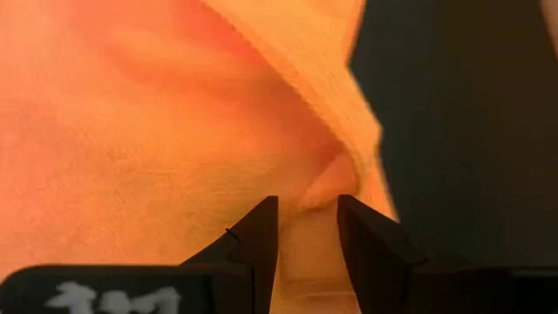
Order the spot at pixel <354, 218> and the spot at pixel <117, 71> by distance to the camera: which is closest?
The spot at pixel <354, 218>

Please tell me the depth of the spot at pixel <300, 243> as seen from the camera. (in inches)
Approx. 4.4 in

Let me know whether the spot at pixel <487, 202> is farther from the camera than 2 in.
Yes

Tell me the distance between the camera and the spot at pixel <186, 107>. (in inches)
Approx. 4.8 in

